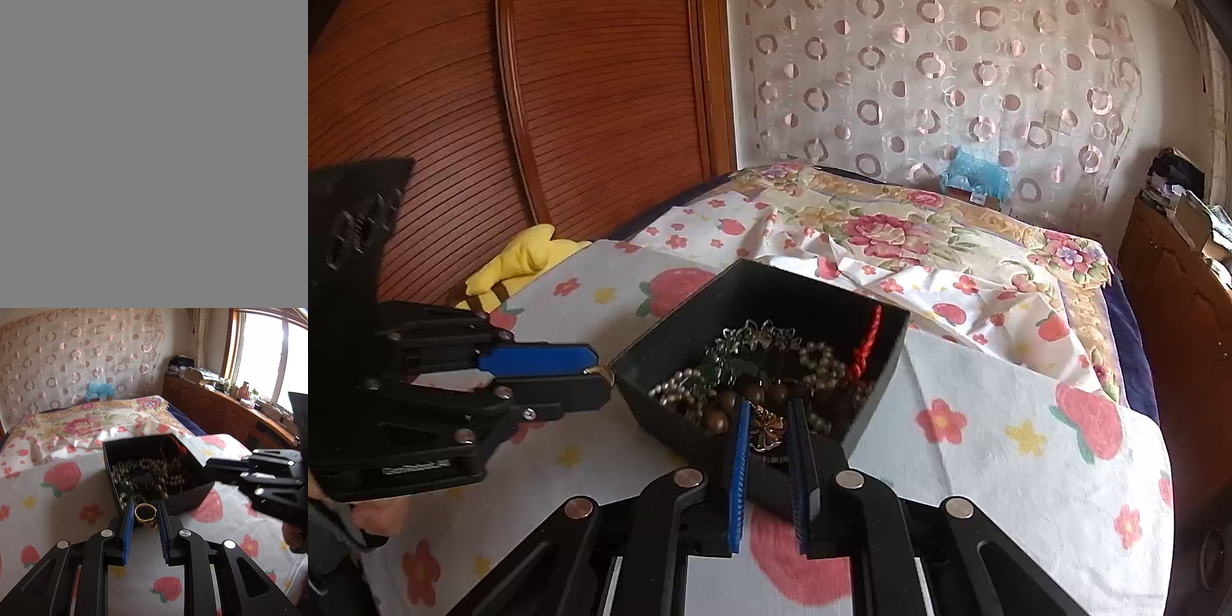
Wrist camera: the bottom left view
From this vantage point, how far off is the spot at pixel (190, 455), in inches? 8.8 in
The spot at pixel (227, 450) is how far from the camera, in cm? 36.2 cm
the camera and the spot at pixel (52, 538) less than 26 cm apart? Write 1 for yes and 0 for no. 1
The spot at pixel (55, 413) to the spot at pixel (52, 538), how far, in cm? 123.7 cm
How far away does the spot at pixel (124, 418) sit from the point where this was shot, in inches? 40.9 in
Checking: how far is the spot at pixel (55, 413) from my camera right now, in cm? 100.1 cm
